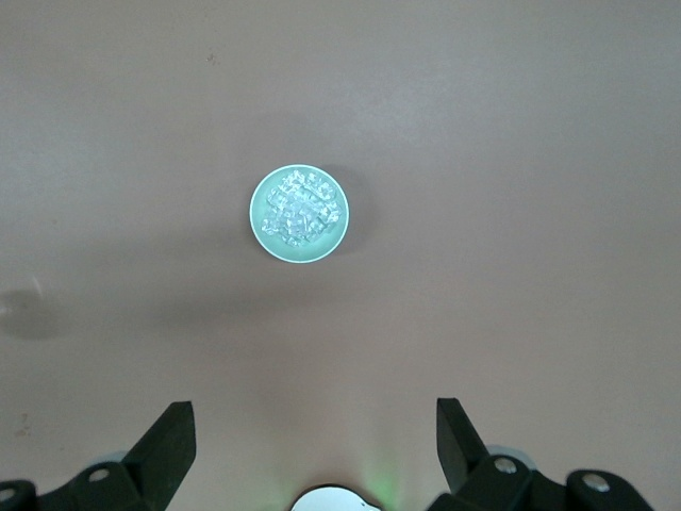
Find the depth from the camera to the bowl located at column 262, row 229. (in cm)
Around 57.6 cm

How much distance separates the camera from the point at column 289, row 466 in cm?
Around 71.2 cm

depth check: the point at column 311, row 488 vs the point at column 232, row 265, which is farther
The point at column 311, row 488

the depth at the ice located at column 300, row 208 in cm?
Around 57.8 cm

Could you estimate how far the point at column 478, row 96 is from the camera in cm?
Around 57.4 cm

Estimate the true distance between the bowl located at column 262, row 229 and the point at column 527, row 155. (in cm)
Around 39.5 cm

